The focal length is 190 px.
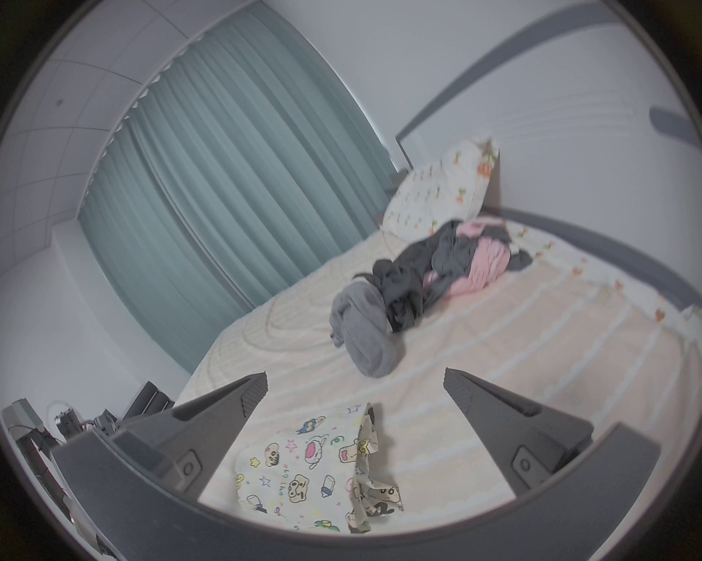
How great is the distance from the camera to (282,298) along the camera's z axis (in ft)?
3.938

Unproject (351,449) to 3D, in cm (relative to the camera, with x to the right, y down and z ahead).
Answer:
(0.2, 22.6, 20.2)

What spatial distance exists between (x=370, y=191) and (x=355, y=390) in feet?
4.747

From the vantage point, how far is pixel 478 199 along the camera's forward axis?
0.454m

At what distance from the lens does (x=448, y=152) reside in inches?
20.88

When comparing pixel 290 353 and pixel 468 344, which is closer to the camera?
pixel 468 344

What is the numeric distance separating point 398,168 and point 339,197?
0.500 meters

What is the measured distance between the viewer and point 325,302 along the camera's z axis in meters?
0.771

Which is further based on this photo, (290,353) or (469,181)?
(290,353)

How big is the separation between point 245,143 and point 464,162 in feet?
4.891

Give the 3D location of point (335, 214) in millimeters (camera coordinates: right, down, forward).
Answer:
(-122, -518, 1427)

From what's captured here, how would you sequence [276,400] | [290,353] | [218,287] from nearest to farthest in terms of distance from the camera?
[276,400] < [290,353] < [218,287]

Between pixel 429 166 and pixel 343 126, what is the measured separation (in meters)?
0.909

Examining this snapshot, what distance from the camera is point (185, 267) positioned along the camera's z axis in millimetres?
1418

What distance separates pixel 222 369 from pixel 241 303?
91.2 cm

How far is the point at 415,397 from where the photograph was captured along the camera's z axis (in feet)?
0.911

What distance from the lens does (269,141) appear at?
1144mm

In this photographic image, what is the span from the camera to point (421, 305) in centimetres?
36.6

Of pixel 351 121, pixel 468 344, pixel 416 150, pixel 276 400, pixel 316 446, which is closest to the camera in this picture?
pixel 316 446

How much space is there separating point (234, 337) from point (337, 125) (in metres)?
1.679

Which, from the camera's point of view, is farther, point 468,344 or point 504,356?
point 468,344

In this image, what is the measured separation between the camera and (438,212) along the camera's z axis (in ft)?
1.751

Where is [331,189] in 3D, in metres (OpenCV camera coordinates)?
(-0.146, -0.693, 1.349)
